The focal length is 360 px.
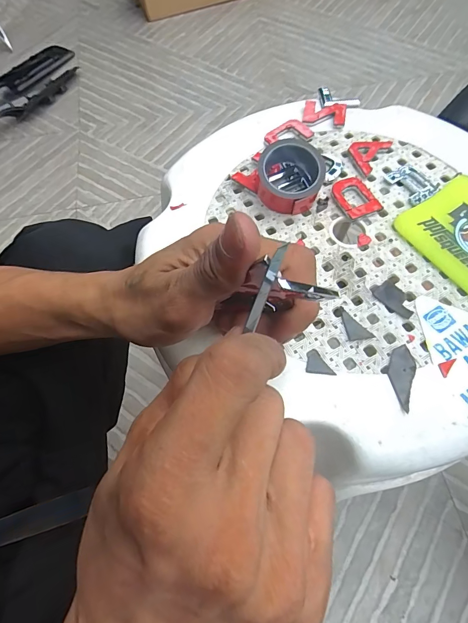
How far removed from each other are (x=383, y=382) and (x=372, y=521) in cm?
46.3

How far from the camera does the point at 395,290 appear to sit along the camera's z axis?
0.244 m

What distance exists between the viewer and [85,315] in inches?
7.71

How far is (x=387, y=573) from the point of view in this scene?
0.529 m

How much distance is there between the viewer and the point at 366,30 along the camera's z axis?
1109 mm

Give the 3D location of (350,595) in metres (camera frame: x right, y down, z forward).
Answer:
(0.170, 0.414, 0.520)

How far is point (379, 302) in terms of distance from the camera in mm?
241

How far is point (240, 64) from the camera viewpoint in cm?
108.2

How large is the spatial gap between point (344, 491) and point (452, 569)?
0.447 metres

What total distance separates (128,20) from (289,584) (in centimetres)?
152.7

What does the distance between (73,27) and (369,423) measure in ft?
4.864

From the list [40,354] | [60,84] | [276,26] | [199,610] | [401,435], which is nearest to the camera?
[199,610]

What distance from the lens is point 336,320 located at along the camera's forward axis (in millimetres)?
236

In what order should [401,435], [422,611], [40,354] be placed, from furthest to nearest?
1. [422,611]
2. [40,354]
3. [401,435]

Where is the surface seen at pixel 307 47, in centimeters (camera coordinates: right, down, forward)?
(22.2, -80.4, 108.8)

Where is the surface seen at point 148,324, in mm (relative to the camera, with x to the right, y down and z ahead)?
(-40, 6, 166)

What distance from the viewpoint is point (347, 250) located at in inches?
10.23

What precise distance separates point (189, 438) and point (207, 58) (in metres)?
1.275

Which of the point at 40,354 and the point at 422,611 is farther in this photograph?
the point at 422,611

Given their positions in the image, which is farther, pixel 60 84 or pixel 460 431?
pixel 60 84

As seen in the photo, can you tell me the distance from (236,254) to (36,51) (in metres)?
1.356

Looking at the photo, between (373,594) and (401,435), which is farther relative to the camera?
(373,594)

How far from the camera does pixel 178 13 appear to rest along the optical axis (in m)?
1.175
